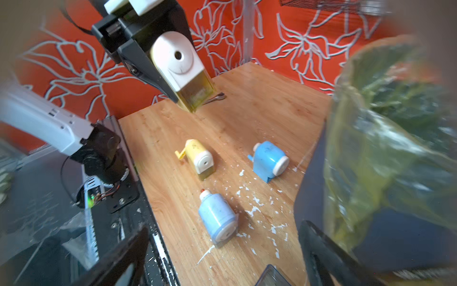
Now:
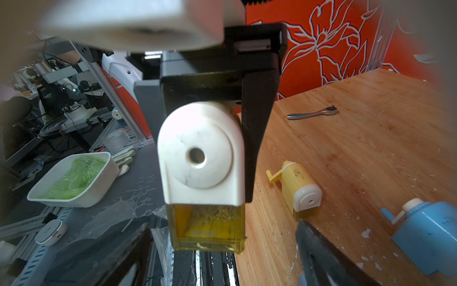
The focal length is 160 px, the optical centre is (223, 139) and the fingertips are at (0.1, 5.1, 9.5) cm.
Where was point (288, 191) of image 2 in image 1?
[191, 161]
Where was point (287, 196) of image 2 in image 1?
[192, 165]
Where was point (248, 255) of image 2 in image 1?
[169, 219]
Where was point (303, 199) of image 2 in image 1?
[199, 162]
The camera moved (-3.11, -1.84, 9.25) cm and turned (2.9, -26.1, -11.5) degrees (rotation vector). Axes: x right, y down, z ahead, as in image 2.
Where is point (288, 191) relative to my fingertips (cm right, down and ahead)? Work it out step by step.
Same point in image 1: (191, 161)
Lens distortion: small
With the camera's turn undone = (191, 161) rotated by (-2.9, 26.1, 11.5) degrees = (260, 170)
Shift in x = 260 − 288 = -28 px
Pixels from centre = 260 − 223 = 37 px
Depth = (focal length × move right − pixels from centre × move ahead) ÷ shift = (160 × (-3.11) − 37 × 9.25) ÷ (-28) = (-497.6 − 342.25) ÷ (-28) = -839.85 ÷ (-28) = 30.0 cm
Right of the camera ≈ 12.2 cm
Down from the camera ≈ 9.1 cm
Offset = (right, down, depth) − fingertips = (12.2, 9.1, 30.0) − (0.1, 5.1, 9.5) = (12.1, 4.0, 20.5) cm
Is that point where the fingertips would close? no
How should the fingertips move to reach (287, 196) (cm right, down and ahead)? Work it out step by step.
Same point in image 1: (192, 165)
Lens distortion: small
With the camera's turn undone = (192, 165) rotated by (-2.9, 26.1, 11.5) degrees = (260, 174)
Shift in x = 260 − 287 = -27 px
Pixels from centre = 260 − 223 = 37 px
Depth = (focal length × move right − pixels from centre × move ahead) ÷ shift = (160 × (-3.11) − 37 × 9.25) ÷ (-27) = (-497.6 − 342.25) ÷ (-27) = -839.85 ÷ (-27) = 31.1 cm
Right of the camera ≈ 12.4 cm
Down from the camera ≈ 10.3 cm
Offset = (right, down, depth) − fingertips = (12.4, 10.3, 31.1) − (0.1, 5.1, 9.5) = (12.3, 5.2, 21.6) cm
Is that point where the fingertips would close? no
